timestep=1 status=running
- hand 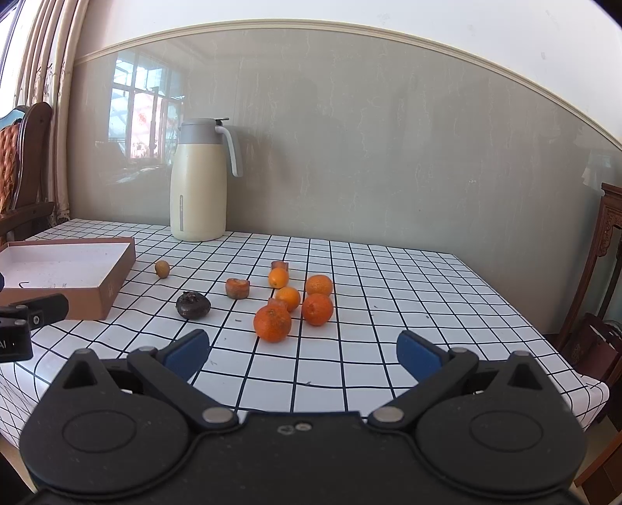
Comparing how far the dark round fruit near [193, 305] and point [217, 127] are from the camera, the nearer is the dark round fruit near [193, 305].
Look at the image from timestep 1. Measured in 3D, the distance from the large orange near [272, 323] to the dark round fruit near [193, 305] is 4.3 inches.
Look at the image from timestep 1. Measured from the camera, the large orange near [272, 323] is 12.2 inches away.
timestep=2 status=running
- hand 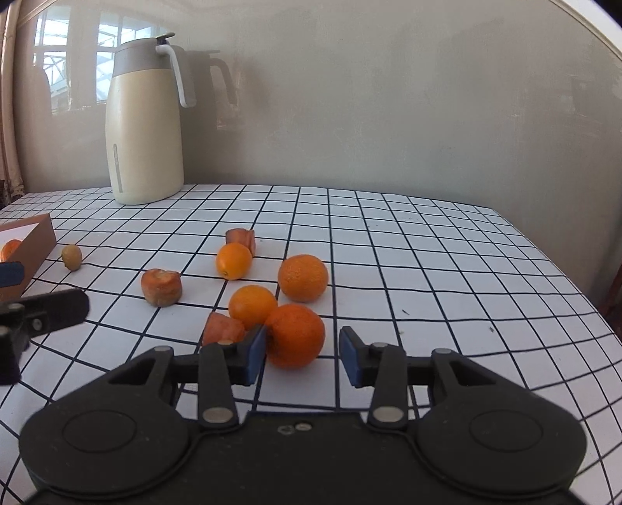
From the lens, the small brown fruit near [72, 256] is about 9.5 inches away.
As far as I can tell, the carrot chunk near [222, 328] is 6.1 inches from the camera.
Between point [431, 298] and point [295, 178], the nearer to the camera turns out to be point [431, 298].
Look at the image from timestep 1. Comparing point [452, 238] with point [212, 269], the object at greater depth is point [452, 238].
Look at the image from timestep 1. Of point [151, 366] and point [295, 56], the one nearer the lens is point [151, 366].
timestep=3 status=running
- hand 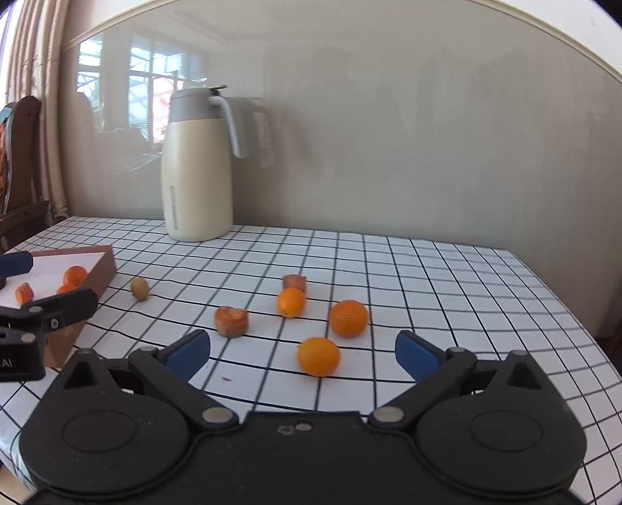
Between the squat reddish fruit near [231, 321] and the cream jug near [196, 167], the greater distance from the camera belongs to the cream jug.
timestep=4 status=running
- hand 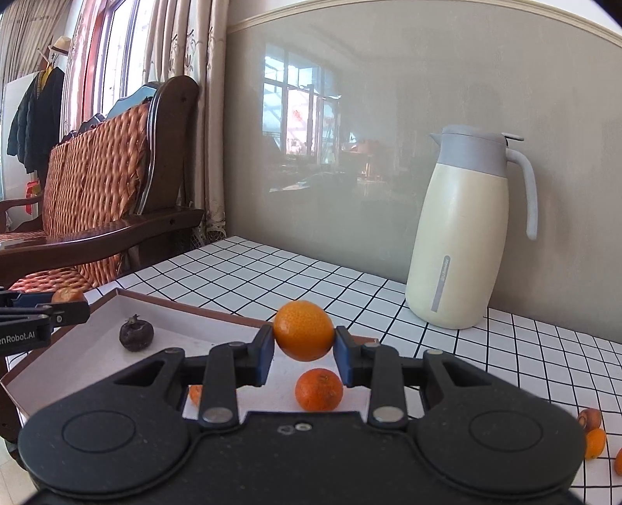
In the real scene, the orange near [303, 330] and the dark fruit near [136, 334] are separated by 9.9 inches, point to point.
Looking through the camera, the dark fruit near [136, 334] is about 11.3 inches away.
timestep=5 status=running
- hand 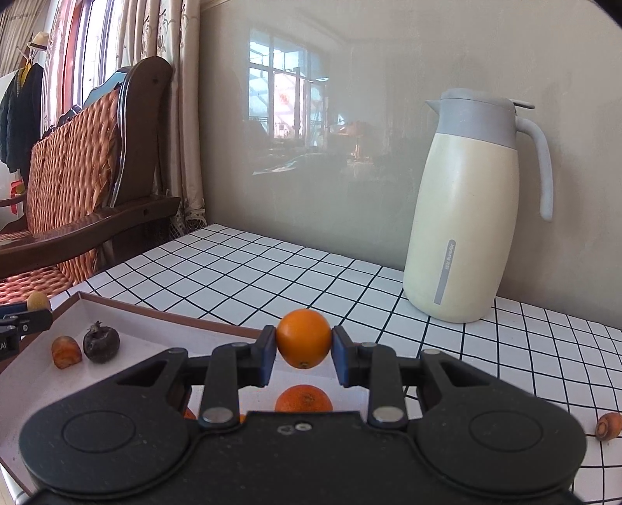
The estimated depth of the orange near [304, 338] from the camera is 5.0 inches.
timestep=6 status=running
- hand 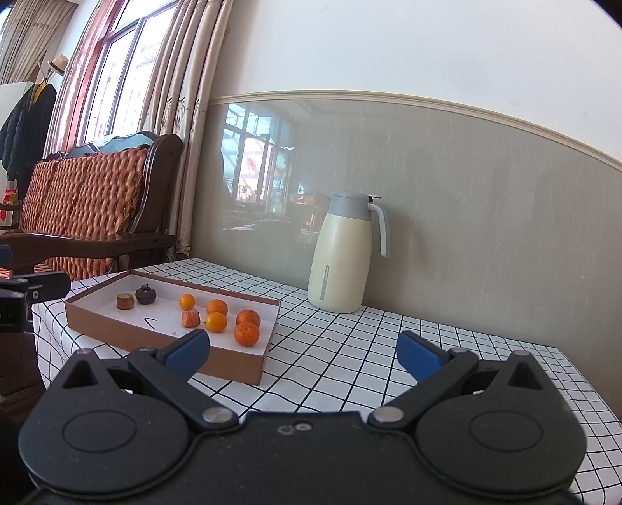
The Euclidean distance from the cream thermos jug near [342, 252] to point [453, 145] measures 16.1 inches.
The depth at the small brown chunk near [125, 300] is 18.2 inches.
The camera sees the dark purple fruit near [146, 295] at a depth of 19.9 inches.
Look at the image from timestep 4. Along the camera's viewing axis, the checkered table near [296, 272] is 20.7 inches out.
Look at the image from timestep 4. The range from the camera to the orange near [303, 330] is 5.2 inches.
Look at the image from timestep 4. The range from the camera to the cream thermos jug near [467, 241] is 12.7 inches.
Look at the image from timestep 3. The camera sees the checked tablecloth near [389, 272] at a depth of 16.7 inches.
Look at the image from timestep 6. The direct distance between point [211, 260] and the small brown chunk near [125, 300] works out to 19.9 inches.
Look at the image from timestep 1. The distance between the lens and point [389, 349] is 12.8 inches.
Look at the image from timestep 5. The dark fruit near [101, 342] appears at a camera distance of 9.2 inches.
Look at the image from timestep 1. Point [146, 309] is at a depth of 13.8 inches.
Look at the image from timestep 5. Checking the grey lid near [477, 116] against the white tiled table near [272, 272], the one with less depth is the grey lid.
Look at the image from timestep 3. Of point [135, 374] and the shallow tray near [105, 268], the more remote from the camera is the shallow tray near [105, 268].
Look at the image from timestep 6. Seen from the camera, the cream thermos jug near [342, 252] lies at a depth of 25.0 inches.
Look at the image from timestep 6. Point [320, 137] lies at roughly 30.2 inches from the camera.
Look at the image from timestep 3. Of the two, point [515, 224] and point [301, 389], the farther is point [515, 224].
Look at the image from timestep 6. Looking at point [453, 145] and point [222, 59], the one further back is point [222, 59].
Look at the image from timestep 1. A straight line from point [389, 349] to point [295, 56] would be 27.0 inches long.
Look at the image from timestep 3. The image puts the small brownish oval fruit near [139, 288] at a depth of 12.6 inches.
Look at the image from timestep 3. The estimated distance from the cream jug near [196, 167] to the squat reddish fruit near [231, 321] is 11.8 inches.
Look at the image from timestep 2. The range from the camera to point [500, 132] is 17.1 inches.
